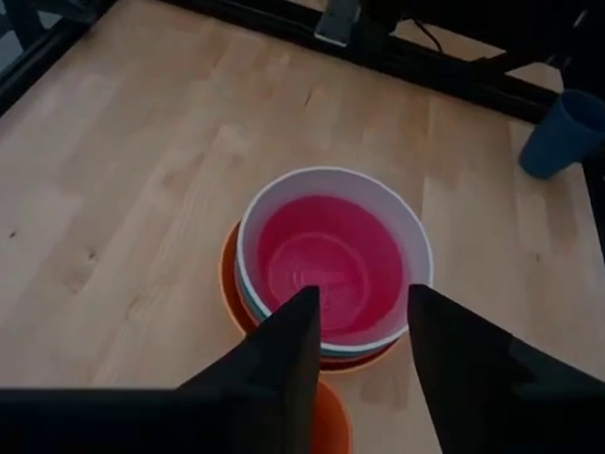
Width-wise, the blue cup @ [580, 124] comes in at 7.5 centimeters.
